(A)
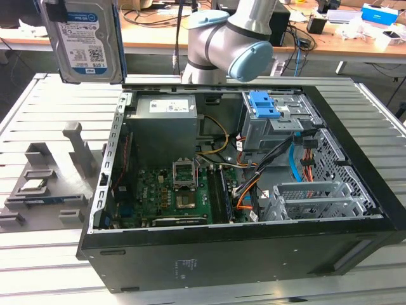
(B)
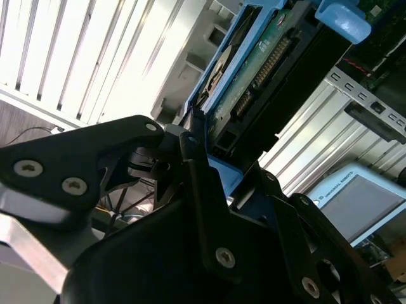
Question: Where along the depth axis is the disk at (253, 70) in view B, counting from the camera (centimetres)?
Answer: approx. 12.1 centimeters

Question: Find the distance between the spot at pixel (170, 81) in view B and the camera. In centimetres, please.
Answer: approx. 46.0 centimeters

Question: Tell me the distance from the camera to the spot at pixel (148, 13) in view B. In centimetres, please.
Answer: approx. 40.5 centimeters

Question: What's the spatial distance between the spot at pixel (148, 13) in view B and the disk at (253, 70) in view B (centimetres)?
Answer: approx. 35.6 centimeters

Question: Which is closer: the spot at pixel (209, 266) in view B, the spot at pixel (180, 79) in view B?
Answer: the spot at pixel (209, 266) in view B

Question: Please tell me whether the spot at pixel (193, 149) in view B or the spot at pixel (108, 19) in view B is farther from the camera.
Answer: the spot at pixel (108, 19) in view B

